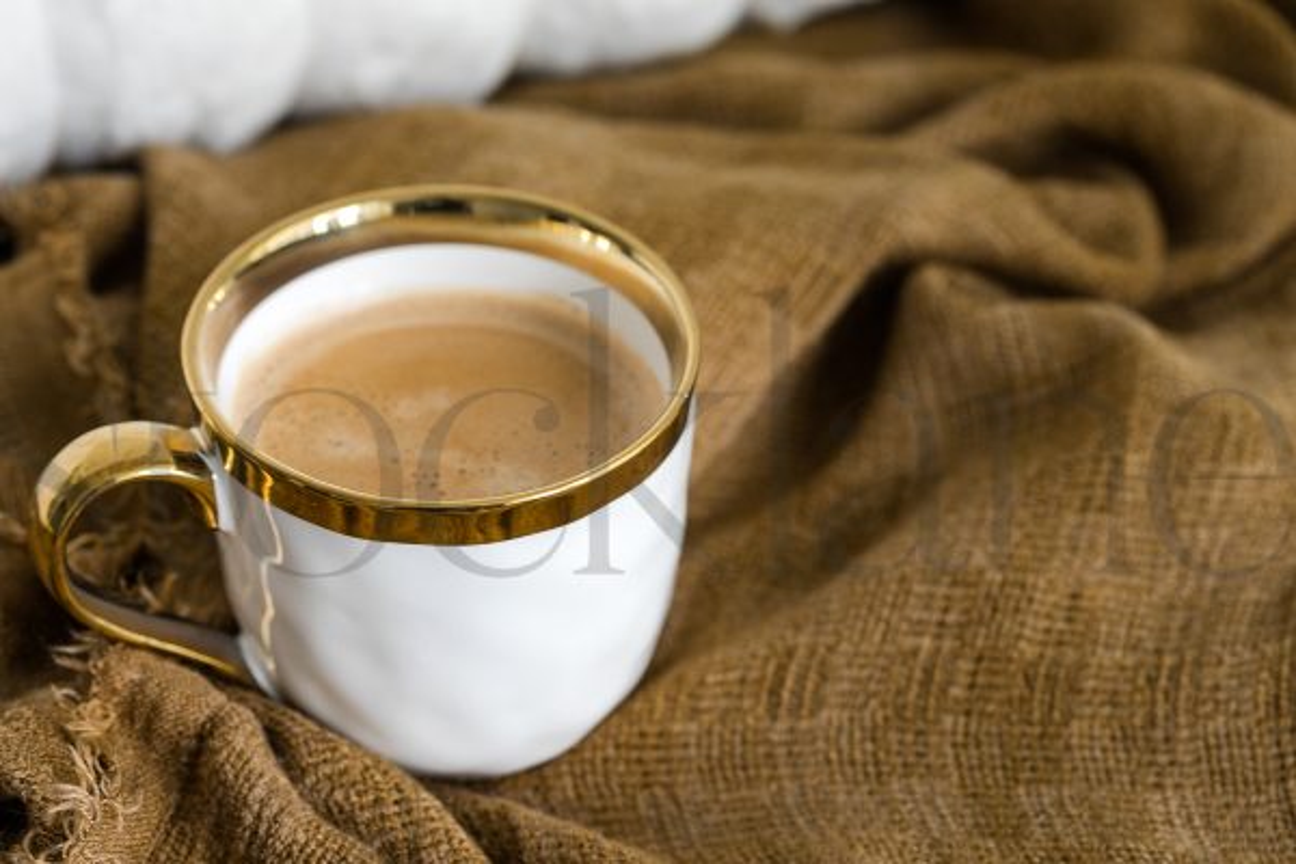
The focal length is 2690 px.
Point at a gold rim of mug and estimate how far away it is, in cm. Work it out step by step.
Pixel: (484, 230)
Edges: (191, 389), (696, 329)
Apparent span = sqrt((696 - 191)^2 + (389 - 329)^2) = 509 px
Real span ≈ 9.1 cm
Distance = focal length * real span / apparent span = 2690 * 9.1 / 509 = 48.1 cm
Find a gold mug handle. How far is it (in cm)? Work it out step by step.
Pixel: (96, 480)
Edges: (91, 430), (169, 653)
Apparent span = sqrt((169 - 91)^2 + (653 - 430)^2) = 236 px
Real span ≈ 4.0 cm
Distance = focal length * real span / apparent span = 2690 * 4.0 / 236 = 45.6 cm
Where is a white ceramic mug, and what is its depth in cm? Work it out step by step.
Pixel: (394, 562)
Edges: (50, 465), (679, 530)
Apparent span = sqrt((679 - 50)^2 + (530 - 465)^2) = 632 px
Real span ≈ 11.0 cm
Distance = focal length * real span / apparent span = 2690 * 11.0 / 632 = 46.8 cm
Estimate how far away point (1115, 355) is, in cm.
54.2
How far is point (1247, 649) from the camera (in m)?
0.506
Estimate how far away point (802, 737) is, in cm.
50.1
